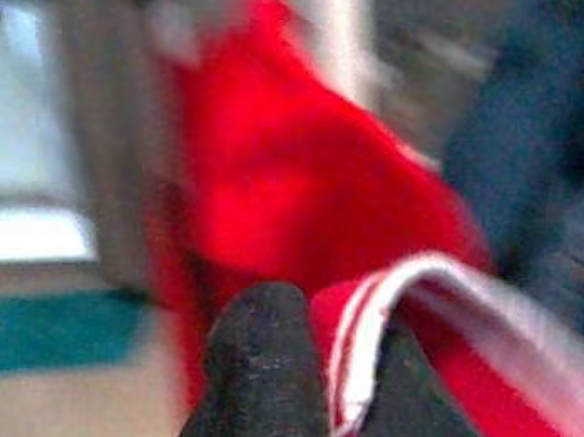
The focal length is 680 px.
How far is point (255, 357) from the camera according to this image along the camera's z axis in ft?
0.227

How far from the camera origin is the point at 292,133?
0.438m

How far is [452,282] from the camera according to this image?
0.094 m

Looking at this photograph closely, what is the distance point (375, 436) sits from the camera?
2.50 inches

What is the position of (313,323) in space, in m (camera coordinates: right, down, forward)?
(0.002, 0.012, 0.079)

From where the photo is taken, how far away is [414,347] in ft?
0.248

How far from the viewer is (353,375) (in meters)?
0.070

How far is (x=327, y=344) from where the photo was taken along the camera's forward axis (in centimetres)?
7.6

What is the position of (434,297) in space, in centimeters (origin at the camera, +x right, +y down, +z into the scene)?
(2.0, 1.1, 9.6)

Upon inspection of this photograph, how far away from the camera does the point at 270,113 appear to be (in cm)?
44.6

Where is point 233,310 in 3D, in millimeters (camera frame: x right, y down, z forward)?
(-7, 11, 80)

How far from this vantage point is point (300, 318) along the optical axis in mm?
77
